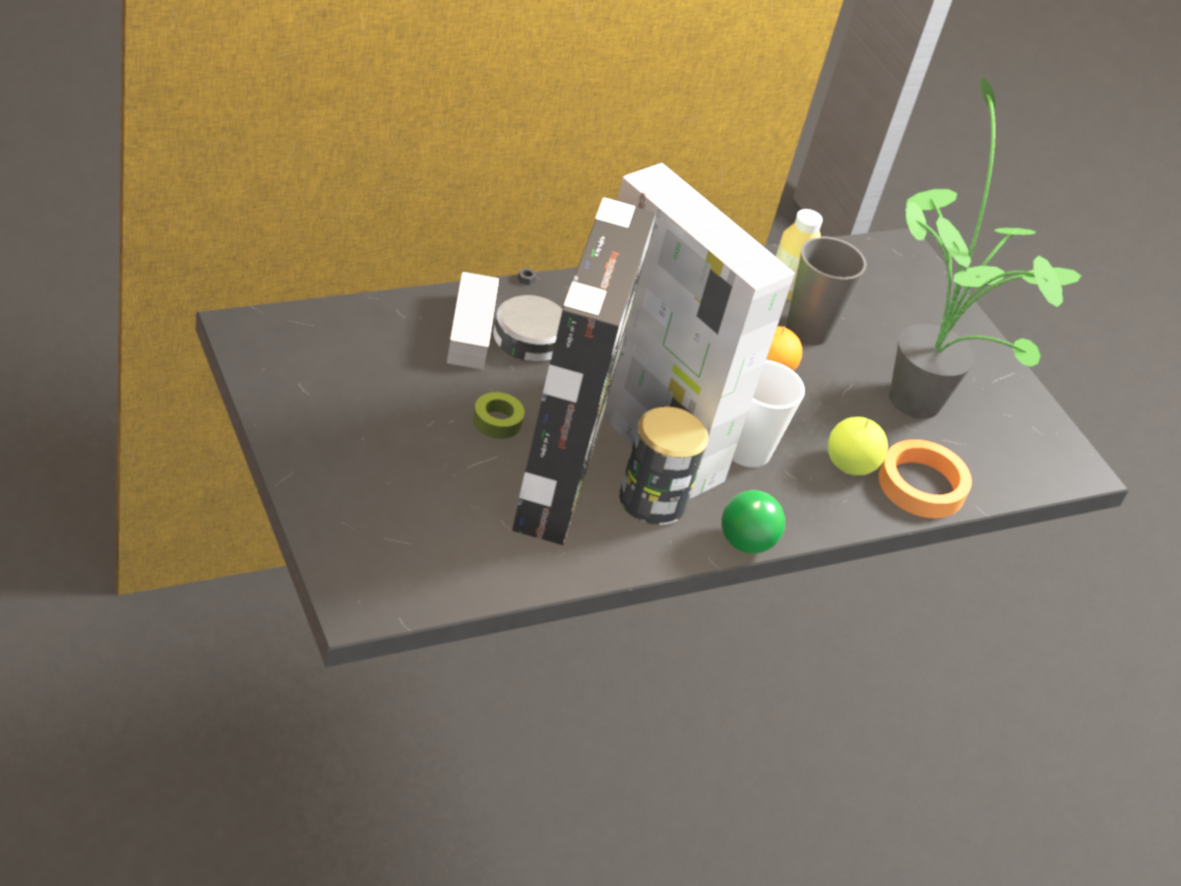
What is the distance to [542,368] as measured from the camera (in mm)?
2068

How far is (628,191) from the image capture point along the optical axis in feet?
6.09

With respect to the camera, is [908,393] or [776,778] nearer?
[908,393]

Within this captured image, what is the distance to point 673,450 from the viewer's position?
1846 millimetres

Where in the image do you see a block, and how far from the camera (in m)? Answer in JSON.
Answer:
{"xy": [472, 321], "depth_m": 2.049}

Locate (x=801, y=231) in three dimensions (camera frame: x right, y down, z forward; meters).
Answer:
(0.256, -0.256, 2.191)

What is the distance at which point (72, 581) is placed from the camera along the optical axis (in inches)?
109.80

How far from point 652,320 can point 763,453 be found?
0.21 meters

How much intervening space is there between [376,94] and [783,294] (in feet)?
2.47

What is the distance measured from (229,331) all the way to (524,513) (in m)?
0.42

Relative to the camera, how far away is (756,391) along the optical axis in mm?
2013

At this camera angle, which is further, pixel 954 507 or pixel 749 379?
pixel 954 507

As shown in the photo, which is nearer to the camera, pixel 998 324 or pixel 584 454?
pixel 584 454

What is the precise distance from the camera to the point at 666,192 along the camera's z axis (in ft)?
6.06

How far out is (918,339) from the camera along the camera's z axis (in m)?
2.10

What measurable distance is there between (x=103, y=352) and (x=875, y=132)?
154.8cm

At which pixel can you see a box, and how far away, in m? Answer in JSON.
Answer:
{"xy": [582, 369], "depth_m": 1.713}

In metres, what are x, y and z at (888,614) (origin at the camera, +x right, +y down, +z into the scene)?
(0.504, 0.291, 3.063)

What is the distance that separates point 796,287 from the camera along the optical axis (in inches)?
84.83
